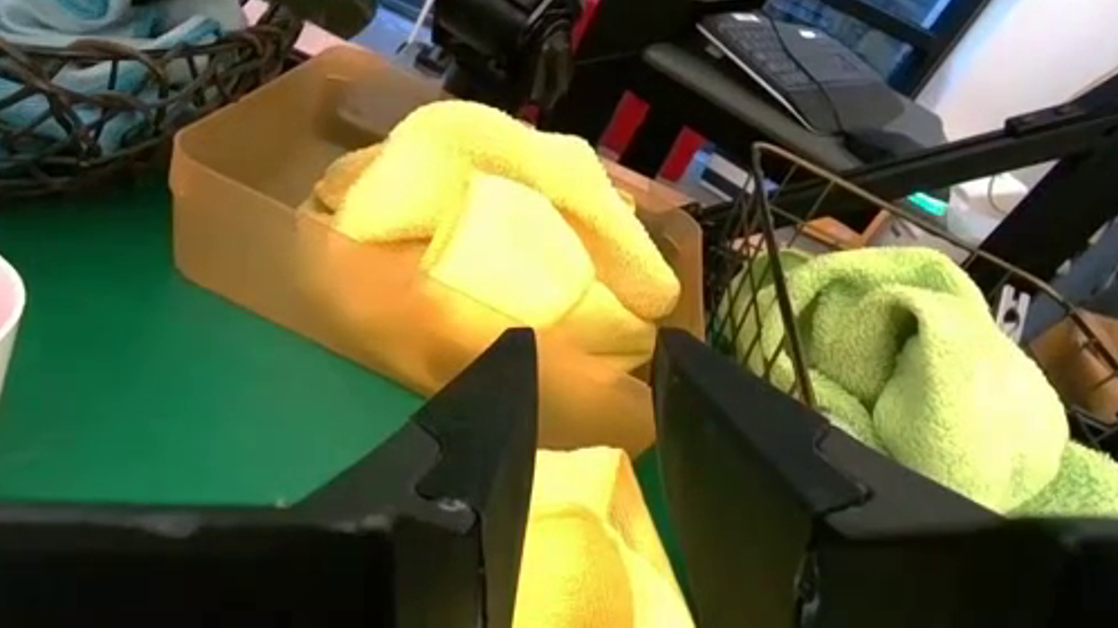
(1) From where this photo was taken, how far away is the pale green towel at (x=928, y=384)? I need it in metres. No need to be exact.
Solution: 0.27
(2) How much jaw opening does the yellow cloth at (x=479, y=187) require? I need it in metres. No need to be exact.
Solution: 0.08
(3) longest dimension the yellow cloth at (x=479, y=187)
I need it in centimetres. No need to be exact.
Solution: 16
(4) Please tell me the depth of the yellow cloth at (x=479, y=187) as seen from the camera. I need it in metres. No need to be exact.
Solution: 0.32
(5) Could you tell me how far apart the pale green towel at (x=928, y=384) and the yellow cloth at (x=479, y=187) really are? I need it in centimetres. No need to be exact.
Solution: 19
